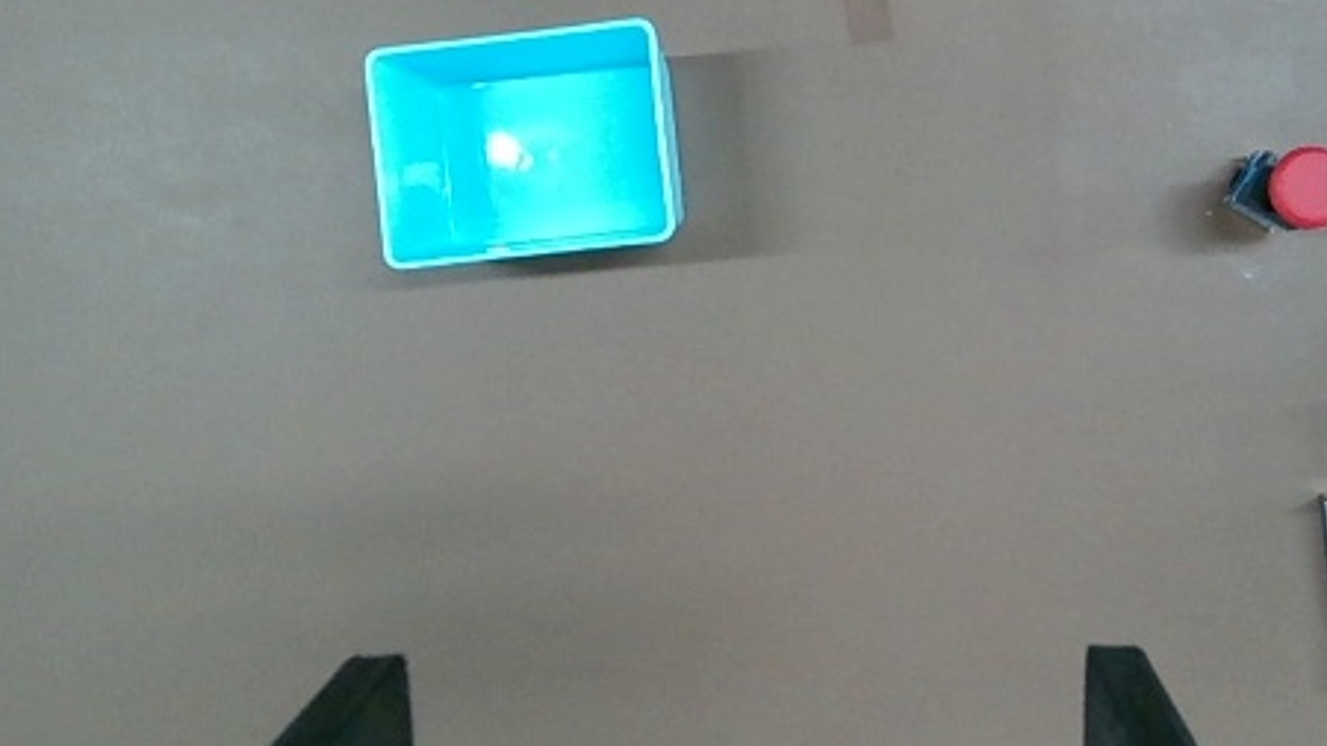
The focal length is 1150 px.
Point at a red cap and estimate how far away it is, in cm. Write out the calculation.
Location: (1310, 181)
Endpoints: (1310, 145), (1310, 228)
Size in the image = 228 - 145 = 83 px
Physical size ≈ 3.8 cm
Distance = focal length * physical size / size in the image = 1150 * 3.8 / 83 = 52.7 cm
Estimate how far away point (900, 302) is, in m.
0.61
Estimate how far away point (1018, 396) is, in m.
0.61
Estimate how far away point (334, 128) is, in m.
0.63
